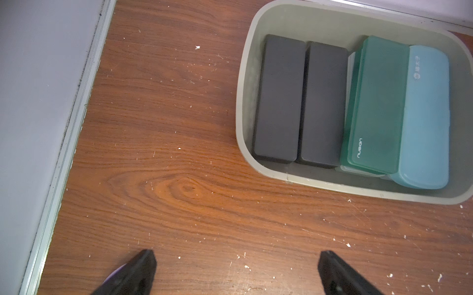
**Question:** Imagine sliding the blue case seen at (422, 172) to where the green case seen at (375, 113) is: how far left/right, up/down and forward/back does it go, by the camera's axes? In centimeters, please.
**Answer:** 6.6 to the left, 8.3 up, 0.5 forward

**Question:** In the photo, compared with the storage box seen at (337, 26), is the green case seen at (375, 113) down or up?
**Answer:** down

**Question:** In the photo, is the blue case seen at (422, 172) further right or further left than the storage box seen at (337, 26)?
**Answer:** right

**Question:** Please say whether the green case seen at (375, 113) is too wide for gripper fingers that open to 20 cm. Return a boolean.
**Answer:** False

